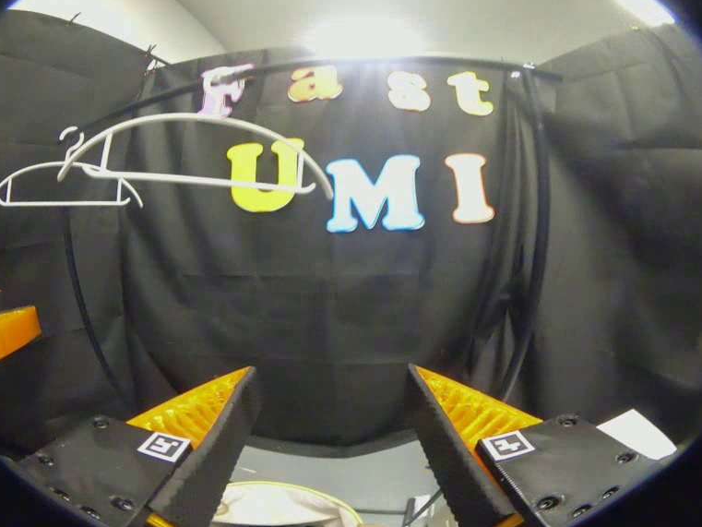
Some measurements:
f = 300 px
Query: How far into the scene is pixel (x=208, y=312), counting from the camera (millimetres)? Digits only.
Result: 1023
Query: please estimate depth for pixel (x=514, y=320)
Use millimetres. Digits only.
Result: 893
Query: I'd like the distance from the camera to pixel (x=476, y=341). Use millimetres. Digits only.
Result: 1023
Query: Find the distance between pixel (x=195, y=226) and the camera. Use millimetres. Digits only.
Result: 1034
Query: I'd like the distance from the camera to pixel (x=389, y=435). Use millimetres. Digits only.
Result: 1040
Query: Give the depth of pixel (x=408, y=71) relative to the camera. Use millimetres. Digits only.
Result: 1006
